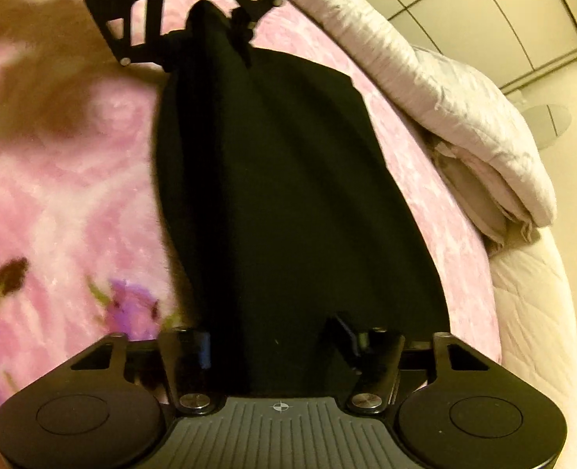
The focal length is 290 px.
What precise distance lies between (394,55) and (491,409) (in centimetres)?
67.8

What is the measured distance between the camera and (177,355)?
2.87 inches

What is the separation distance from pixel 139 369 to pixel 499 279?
3.162ft

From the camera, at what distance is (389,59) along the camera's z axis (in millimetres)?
530

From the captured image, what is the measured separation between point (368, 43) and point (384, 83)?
0.331 feet

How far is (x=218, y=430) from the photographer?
0.045m

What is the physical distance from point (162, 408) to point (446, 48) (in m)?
1.976

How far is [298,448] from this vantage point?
4.2 cm

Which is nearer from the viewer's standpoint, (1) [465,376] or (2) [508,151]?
(1) [465,376]

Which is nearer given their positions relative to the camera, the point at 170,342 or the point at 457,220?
the point at 170,342

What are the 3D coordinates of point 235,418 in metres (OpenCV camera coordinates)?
(-0.010, 0.038, 0.050)

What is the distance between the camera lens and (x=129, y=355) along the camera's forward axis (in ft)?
0.229

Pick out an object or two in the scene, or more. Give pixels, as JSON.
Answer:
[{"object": "pink blanket", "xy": [54, 187]}]

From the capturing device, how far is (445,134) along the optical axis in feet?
1.952

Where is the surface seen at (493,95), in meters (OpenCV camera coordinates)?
(0.652, -0.441, 0.661)

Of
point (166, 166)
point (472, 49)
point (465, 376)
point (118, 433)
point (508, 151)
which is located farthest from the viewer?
point (472, 49)

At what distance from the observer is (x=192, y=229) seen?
14.5 centimetres

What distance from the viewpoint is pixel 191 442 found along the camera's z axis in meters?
0.041
